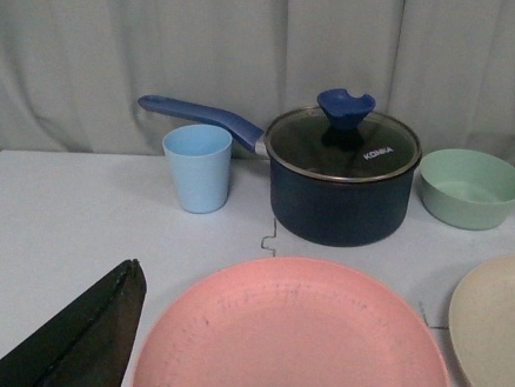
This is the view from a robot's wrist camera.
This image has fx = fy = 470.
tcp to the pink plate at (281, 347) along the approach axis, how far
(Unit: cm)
18.3
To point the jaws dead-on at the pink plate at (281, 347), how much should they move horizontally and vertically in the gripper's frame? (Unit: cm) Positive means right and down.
-1.0, 25.5
